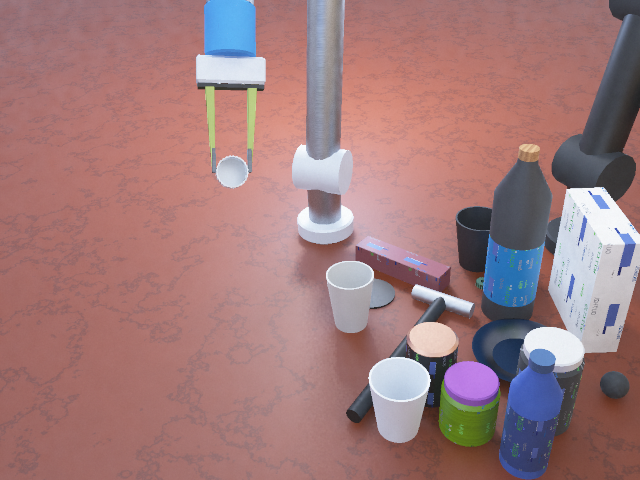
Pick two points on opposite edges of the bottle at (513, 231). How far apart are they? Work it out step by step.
Physical size ~ 8.4 cm
Edges: (490, 229), (545, 236)
Size in pixels = sqrt((545 - 490)**2 + (236 - 229)**2) = 55 px
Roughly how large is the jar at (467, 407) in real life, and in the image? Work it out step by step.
Physical size ~ 11.5 cm
Edges: (463, 445), (474, 362)
Size in pixels = sqrt((474 - 463)**2 + (445 - 362)**2) = 84 px
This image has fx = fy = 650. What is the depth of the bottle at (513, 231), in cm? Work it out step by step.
Depth = focal length * physical size / size in pixels = 650 * 8.4 / 55 = 99.3 cm
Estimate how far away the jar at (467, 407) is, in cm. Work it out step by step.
Depth = focal length * physical size / size in pixels = 650 * 11.5 / 84 = 89.0 cm
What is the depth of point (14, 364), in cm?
108.0
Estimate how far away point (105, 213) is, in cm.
148.8
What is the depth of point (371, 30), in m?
2.636
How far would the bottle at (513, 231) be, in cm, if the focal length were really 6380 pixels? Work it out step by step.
Depth = focal length * physical size / size in pixels = 6380 * 8.4 / 55 = 974.4 cm
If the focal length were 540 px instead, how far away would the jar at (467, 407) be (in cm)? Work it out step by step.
Depth = focal length * physical size / size in pixels = 540 * 11.5 / 84 = 73.9 cm
